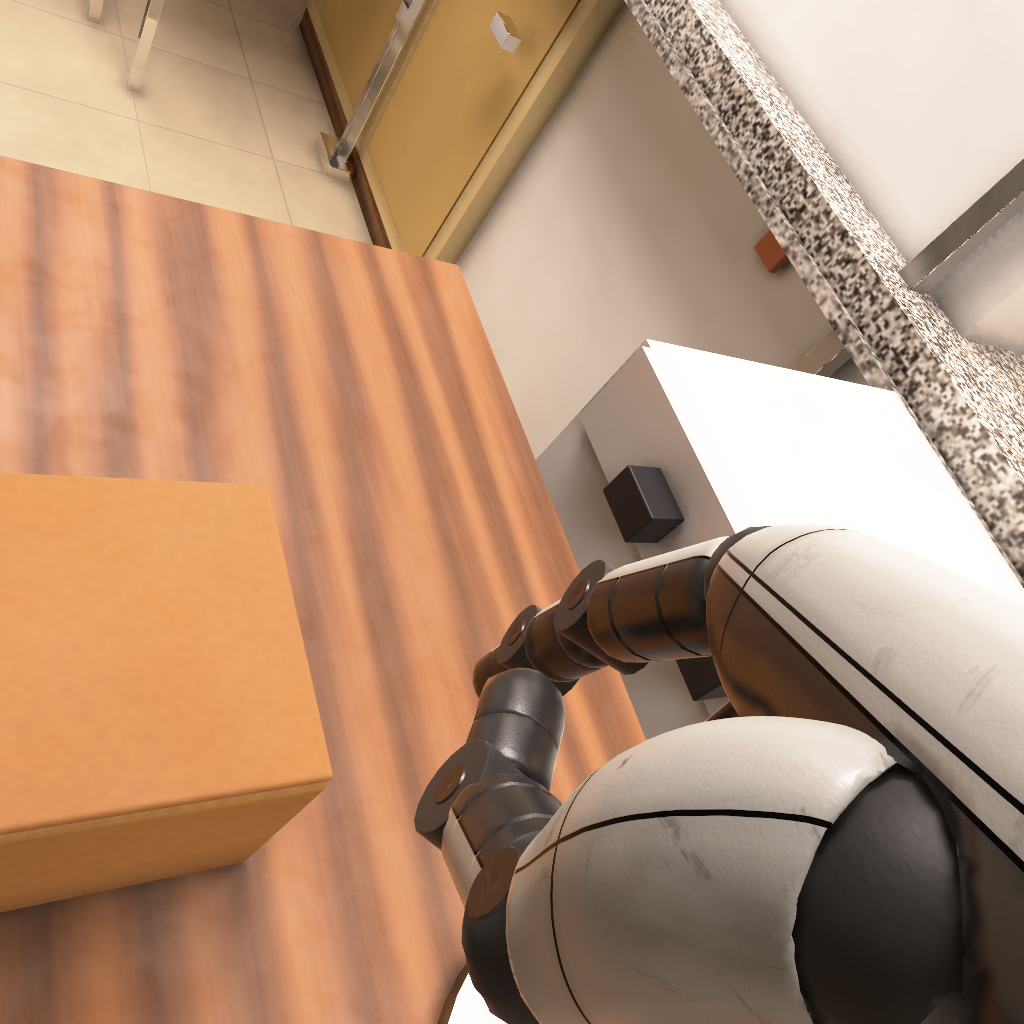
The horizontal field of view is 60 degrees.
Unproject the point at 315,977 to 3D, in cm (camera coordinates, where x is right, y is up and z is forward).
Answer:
(-8.7, -20.5, 39.2)

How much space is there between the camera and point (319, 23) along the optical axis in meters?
2.372

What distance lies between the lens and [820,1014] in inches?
3.72

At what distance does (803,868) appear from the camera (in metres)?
0.094

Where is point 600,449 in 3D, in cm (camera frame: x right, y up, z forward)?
(7.5, 5.3, 75.6)

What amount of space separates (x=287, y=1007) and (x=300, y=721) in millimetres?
137

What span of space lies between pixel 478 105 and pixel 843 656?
1.820 m

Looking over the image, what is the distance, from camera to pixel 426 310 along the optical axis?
713 millimetres

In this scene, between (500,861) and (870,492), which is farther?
(870,492)

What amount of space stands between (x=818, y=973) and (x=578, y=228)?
5.188 feet

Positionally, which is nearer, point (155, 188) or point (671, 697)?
point (671, 697)

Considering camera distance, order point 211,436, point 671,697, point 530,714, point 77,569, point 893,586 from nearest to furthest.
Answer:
point 893,586 → point 530,714 → point 77,569 → point 211,436 → point 671,697

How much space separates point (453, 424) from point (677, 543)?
19.4 cm

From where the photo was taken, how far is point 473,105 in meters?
1.755

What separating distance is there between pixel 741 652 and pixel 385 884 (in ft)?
1.134

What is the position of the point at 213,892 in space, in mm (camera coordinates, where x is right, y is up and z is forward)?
(-131, -167, 390)

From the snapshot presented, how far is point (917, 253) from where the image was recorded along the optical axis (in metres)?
1.070

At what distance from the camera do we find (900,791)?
0.097m

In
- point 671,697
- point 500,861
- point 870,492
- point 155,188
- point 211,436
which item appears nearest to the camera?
point 500,861

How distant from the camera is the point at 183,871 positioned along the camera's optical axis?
379mm

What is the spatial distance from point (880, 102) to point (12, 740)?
119.2cm

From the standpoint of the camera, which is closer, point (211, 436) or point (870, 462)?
point (211, 436)

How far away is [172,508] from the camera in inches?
14.37
